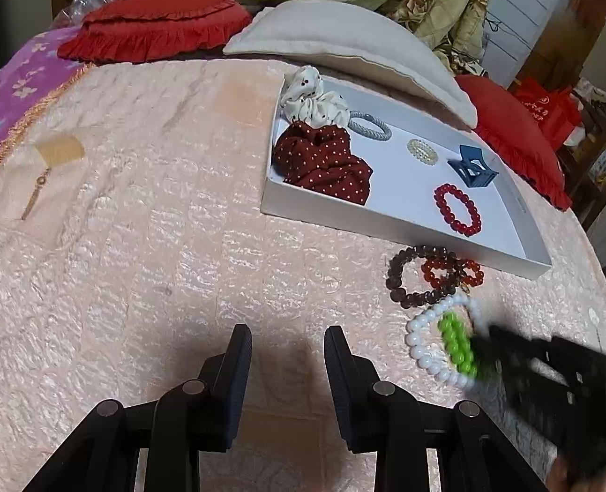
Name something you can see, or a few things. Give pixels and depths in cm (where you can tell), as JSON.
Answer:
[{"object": "cream pillow", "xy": [345, 40], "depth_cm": 35.3}, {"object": "red bead bracelet", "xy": [458, 209]}, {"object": "white tray", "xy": [519, 223], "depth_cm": 31.0}, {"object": "brown bracelet", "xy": [412, 278]}, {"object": "amber bracelet", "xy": [453, 273]}, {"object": "grey hair tie", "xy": [368, 127]}]

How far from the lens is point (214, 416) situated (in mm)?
66

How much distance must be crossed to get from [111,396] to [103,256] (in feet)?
0.29

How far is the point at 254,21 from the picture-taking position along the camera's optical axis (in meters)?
0.38

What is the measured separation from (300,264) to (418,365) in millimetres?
107

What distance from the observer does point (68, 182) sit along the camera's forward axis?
177 millimetres

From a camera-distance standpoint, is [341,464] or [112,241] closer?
[341,464]

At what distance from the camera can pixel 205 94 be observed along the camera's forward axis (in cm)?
28.1

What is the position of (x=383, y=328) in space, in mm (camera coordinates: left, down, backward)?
(-54, 54, -182)

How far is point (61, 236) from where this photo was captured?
151 mm

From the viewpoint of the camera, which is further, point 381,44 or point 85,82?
point 381,44

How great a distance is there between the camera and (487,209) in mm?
310

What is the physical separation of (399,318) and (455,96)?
0.41 metres

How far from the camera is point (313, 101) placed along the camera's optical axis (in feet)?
0.89

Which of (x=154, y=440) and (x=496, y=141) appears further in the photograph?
(x=496, y=141)

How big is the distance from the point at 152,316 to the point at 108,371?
42mm

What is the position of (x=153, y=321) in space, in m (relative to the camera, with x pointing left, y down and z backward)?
(0.084, 0.042, -0.143)

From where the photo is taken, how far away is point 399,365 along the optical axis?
0.555 ft
